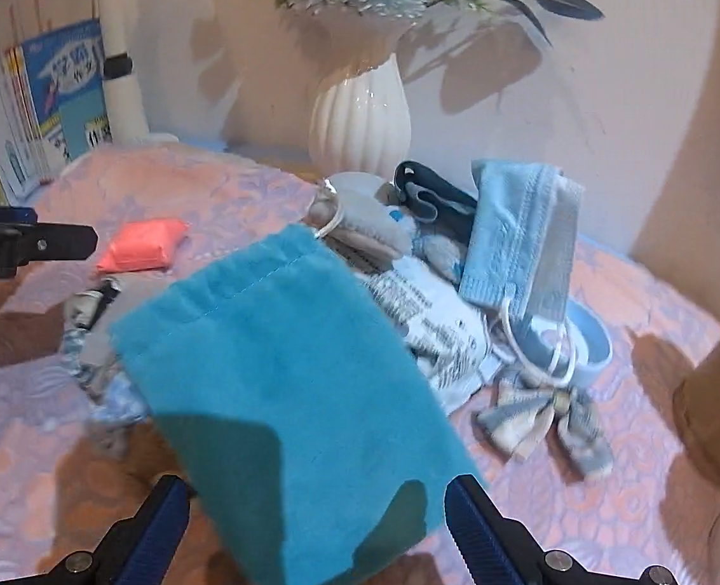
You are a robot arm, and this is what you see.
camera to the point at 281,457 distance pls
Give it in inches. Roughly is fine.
Roughly 4 in from the viewpoint.
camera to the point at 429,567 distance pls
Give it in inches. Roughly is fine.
Roughly 5 in from the viewpoint.
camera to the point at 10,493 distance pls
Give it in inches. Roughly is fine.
Roughly 4 in from the viewpoint.
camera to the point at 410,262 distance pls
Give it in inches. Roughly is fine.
Roughly 8 in from the viewpoint.
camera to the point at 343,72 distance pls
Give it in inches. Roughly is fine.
Roughly 11 in from the viewpoint.
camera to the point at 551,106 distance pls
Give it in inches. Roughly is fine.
Roughly 13 in from the viewpoint.
